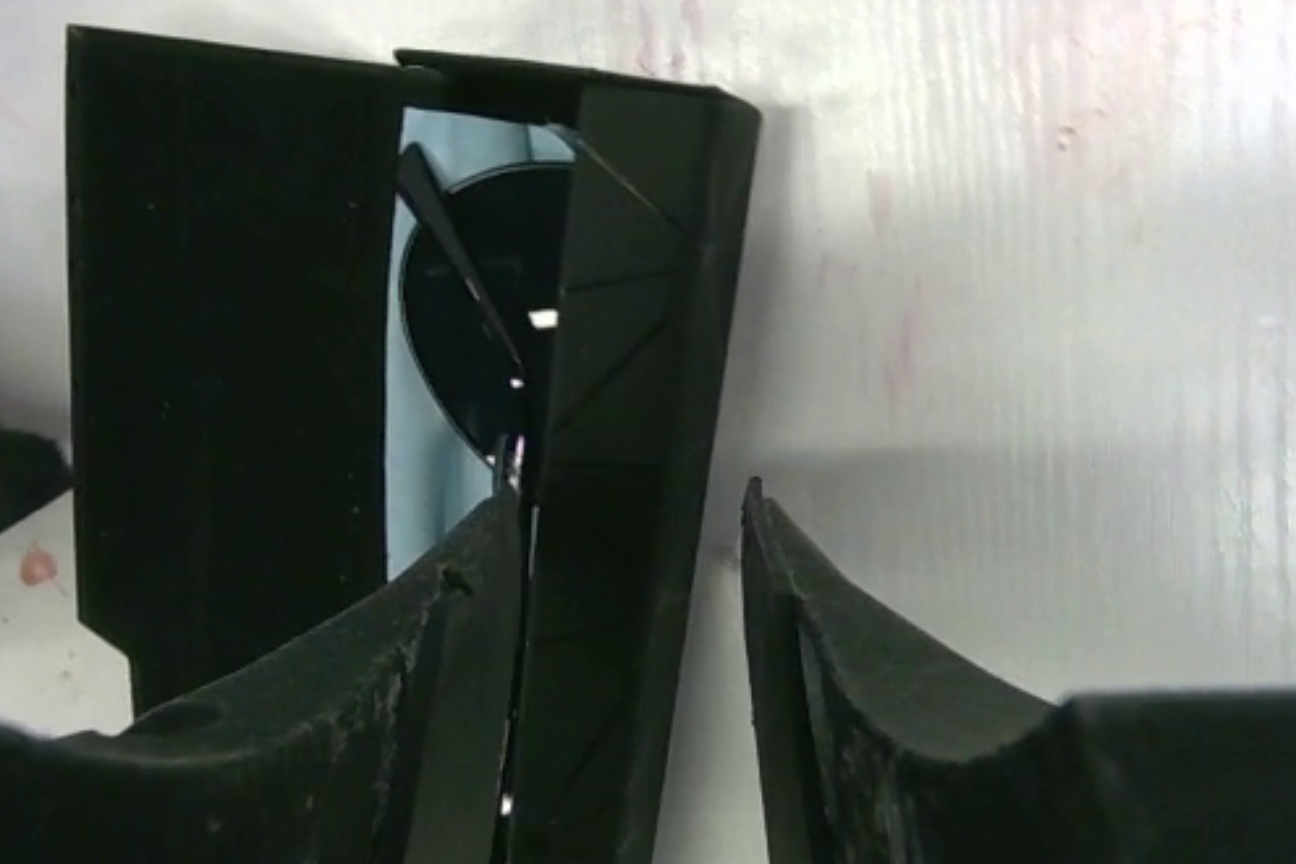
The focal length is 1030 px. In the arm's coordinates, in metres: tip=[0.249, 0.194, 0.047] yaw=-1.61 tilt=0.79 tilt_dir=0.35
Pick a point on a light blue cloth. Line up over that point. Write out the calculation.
Light blue cloth: pixel (435, 477)
Spot straight below the gripper: (659, 506)
Offset right in the image: about -0.046 m
Offset up in the image: about -0.001 m
Image right, in the arm's axes = (cos(yaw), sin(yaw)) = (cos(-1.61), sin(-1.61)) = (-0.039, -0.999)
Image up, in the arm's axes = (-sin(yaw), cos(yaw)) = (0.999, -0.039)
Move = offset right * image right + offset up * image up = -0.046 * (-0.039, -0.999) + (-0.001) * (0.999, -0.039) = (0.001, 0.046) m
New position = tip + move = (0.249, 0.194) + (0.001, 0.046) = (0.250, 0.240) m
Length of the move = sqrt(0.001^2 + 0.046^2) = 0.046 m
Lined up before moving (within 0.02 m)? 0.046 >= 0.02, so no
